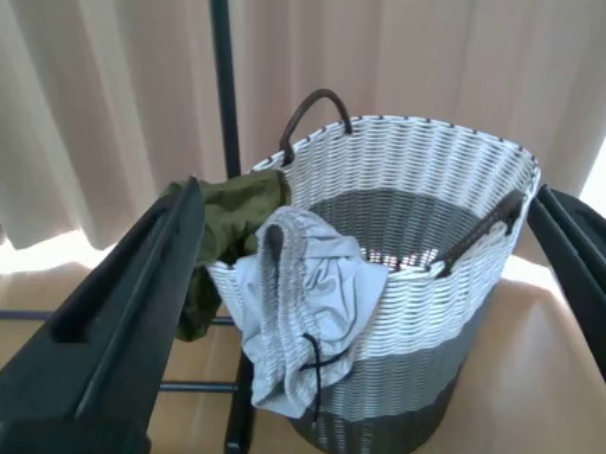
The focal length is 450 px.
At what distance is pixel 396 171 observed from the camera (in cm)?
78.0

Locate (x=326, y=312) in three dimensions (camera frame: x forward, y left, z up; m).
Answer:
(0.441, -0.024, -0.083)

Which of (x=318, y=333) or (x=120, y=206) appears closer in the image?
(x=318, y=333)

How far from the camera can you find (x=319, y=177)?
27.88 inches

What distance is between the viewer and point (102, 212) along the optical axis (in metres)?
1.10

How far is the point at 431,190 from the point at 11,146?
2.808 feet

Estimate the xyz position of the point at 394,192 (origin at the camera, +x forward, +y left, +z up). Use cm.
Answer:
(80.9, -16.6, 6.1)

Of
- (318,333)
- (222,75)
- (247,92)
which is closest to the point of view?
(318,333)

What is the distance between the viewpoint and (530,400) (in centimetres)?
84.4

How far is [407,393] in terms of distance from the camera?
557mm

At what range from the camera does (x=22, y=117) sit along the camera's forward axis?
37.66 inches

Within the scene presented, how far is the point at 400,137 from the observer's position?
743mm

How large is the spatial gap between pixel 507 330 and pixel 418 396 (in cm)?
51.2

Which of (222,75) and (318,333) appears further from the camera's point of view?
(222,75)

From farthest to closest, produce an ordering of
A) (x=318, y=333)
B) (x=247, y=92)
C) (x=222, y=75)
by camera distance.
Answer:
(x=247, y=92) → (x=222, y=75) → (x=318, y=333)

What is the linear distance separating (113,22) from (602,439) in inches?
45.86

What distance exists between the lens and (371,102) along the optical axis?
979 millimetres

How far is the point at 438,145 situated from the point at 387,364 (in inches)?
15.87

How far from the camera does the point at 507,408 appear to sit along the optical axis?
2.737 ft

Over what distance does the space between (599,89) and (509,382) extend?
1.925ft

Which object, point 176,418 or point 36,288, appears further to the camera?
point 36,288

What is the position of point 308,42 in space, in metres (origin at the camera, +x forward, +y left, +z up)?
(0.889, -0.012, 0.363)

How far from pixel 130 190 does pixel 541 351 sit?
976 mm
